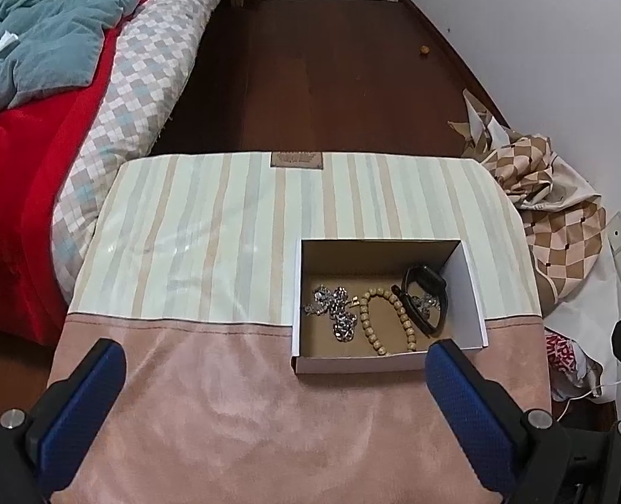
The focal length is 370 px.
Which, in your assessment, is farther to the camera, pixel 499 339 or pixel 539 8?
pixel 539 8

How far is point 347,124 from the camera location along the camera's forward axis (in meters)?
1.249

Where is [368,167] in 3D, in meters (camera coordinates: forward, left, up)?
(0.509, -0.084, 0.120)

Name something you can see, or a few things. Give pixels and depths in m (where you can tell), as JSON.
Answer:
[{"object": "black band", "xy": [428, 301]}, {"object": "wooden bead bracelet", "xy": [381, 322]}, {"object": "table", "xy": [211, 218], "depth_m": 0.455}, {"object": "open white cardboard box", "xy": [473, 289], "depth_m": 0.335}, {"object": "silver chain", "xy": [336, 310]}]

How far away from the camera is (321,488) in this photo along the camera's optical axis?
0.297 m

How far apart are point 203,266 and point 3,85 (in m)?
0.641

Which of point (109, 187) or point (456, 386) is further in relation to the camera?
point (109, 187)

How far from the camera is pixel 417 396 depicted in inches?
13.73

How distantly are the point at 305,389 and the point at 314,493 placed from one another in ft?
0.357

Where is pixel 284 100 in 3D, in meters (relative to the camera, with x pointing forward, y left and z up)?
(1.311, 0.090, 0.576)

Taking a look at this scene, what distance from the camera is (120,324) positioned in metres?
0.371

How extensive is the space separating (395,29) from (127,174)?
5.985 ft

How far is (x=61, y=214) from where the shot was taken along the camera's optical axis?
0.413 meters

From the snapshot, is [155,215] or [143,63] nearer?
[155,215]

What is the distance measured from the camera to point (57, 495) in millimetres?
252

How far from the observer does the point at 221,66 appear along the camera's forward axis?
1444 millimetres

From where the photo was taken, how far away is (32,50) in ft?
1.671

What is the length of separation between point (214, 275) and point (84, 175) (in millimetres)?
262
